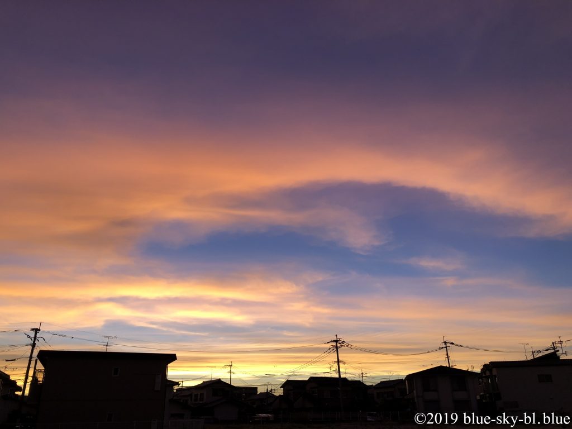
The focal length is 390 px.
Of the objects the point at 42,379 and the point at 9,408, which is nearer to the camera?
the point at 42,379

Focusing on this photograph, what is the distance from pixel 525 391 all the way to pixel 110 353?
50.6m

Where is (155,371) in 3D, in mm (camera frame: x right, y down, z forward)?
(-12146, 14529, 36562)

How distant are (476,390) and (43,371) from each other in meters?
53.4

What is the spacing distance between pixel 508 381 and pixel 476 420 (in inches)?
355

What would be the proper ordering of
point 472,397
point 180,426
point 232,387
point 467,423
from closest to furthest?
point 180,426 < point 467,423 < point 472,397 < point 232,387

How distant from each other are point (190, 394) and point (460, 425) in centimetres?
5188

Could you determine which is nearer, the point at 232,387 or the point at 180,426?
the point at 180,426

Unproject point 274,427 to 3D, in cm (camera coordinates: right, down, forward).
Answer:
(-133, 2461, 4566)

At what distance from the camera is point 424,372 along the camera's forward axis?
5622 cm

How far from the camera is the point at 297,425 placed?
4747 cm

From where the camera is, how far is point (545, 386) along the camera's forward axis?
51031 mm

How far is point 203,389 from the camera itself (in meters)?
73.6

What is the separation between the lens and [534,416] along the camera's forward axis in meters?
43.9

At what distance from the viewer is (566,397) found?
50.1 meters

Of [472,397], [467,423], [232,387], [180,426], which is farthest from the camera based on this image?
[232,387]

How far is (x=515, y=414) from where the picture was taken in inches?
1921

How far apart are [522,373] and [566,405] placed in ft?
18.5

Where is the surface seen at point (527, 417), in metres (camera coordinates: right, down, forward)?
(27.63, 23.22, 45.09)

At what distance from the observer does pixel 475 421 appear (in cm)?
4625

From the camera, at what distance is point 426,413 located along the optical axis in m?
53.0

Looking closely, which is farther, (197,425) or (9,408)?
(9,408)

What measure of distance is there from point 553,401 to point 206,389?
54.4m
